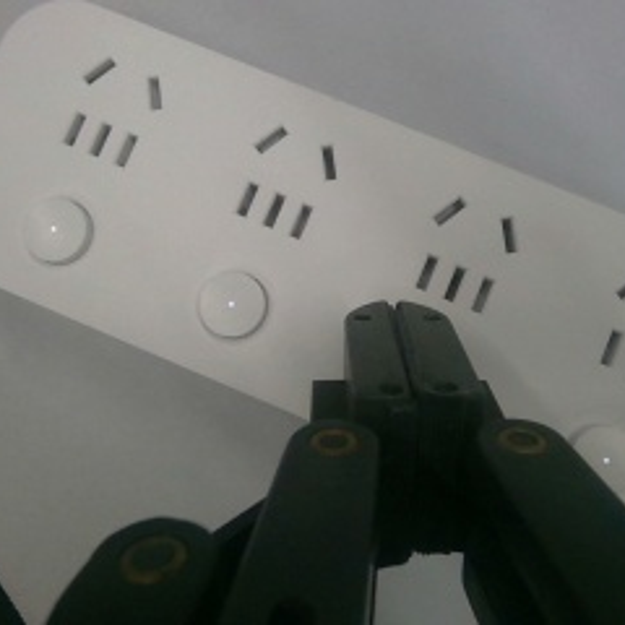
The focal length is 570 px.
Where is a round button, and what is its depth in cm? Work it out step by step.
Pixel: (233, 303)
Edge pixels: (199, 304), (266, 304)
Size in pixels = 266 - 199 = 67 px
Physical size ≈ 1.5 cm
Depth = focal length · physical size / size in pixels = 570 · 1.5 / 67 = 12.8 cm
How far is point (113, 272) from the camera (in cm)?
12.4
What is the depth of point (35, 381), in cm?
15.3
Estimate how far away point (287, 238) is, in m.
0.124
